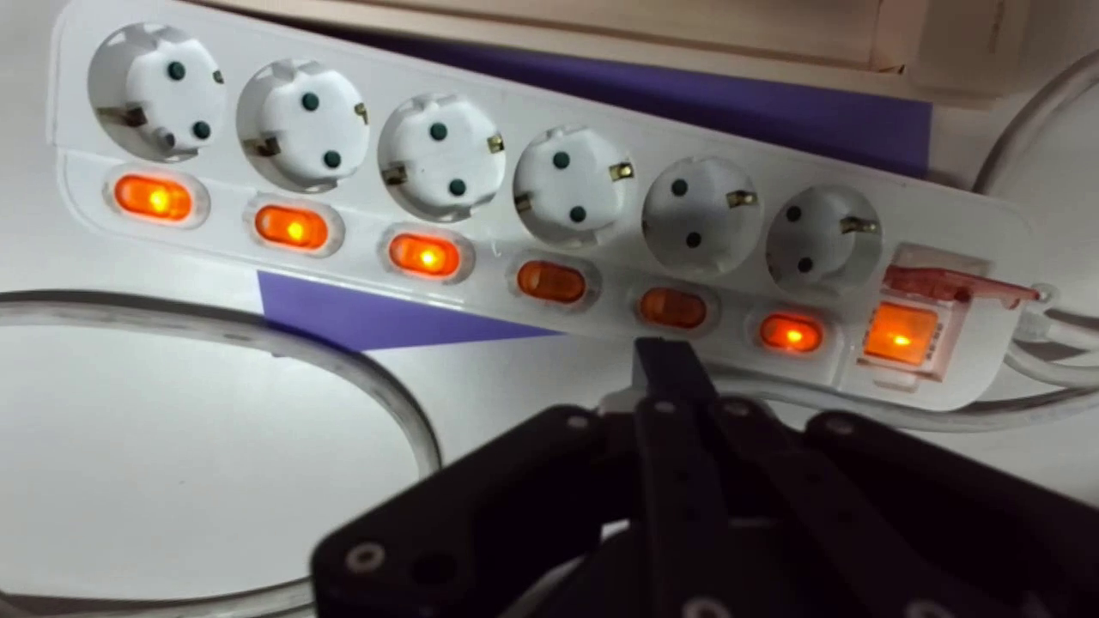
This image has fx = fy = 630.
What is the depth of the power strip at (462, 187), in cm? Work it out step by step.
True span: about 31.0 cm
Endpoints: (50, 102), (1022, 304)
Span in pixels = sqrt((1022 - 50)^2 + (304 - 102)^2) = 993 px
Depth = focal length * true span / span in pixels = 630 * 31.0 / 993 = 19.7 cm
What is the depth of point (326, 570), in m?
0.081
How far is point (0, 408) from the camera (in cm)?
24.1
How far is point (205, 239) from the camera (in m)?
0.199
